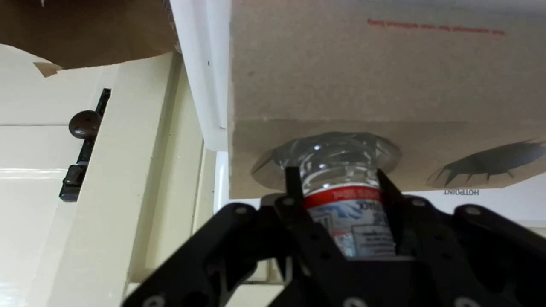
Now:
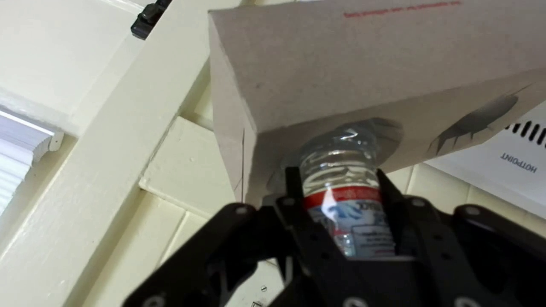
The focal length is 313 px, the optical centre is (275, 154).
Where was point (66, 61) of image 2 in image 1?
[1, 257]
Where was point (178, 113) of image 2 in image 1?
[128, 281]
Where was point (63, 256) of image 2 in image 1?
out of view
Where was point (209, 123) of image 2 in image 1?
hidden
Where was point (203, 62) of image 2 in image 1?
[137, 215]
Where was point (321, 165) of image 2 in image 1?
moved
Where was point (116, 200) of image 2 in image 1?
out of view
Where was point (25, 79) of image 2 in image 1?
out of view
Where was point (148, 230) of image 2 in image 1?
out of view
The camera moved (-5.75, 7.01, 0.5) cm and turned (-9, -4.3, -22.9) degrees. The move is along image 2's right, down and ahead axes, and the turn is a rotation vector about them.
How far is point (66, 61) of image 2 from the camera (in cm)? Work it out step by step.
Match in image 1: (1, 257)
Lens distortion: small
With the camera's turn undone = (1, 257) rotated by (9, 4.3, 22.9) degrees = (35, 101)
Disparity in y = 101 - 61 = 40 px
Pixels from centre = 101 - 154 = -53 px
Depth = (focal length * move down - pixels from centre * move ahead) / disparity = (313 * 7.01 - (-53) * 0.5) / 40 = (2194.13 - (-26.5)) / 40 = 2220.63 / 40 = 55.5 cm
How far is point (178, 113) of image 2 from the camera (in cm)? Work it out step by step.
Match in image 1: (128, 281)
Lens distortion: small
With the camera's turn undone = (128, 281) rotated by (9, 4.3, 22.9) degrees = (134, 168)
Disparity in y = 168 - 113 = 55 px
Pixels from centre = 168 - 154 = 14 px
Depth = (focal length * move down - pixels from centre * move ahead) / disparity = (313 * 7.01 - 14 * 0.5) / 55 = (2194.13 - 7) / 55 = 2187.13 / 55 = 39.8 cm
